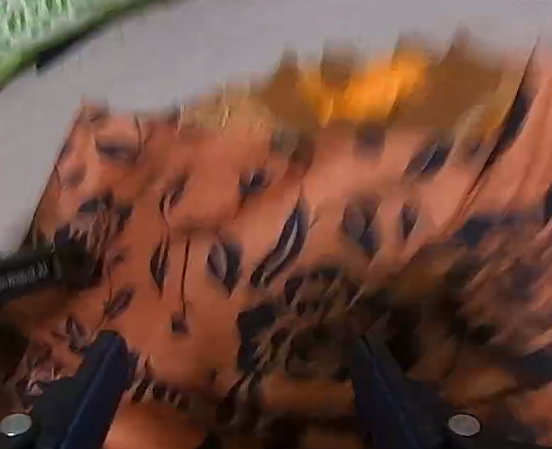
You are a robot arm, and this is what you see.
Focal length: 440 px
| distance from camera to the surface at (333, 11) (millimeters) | 346 |
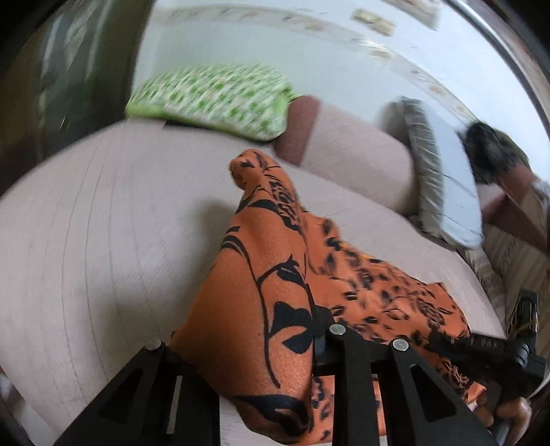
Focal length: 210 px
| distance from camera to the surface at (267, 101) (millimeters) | 512 |
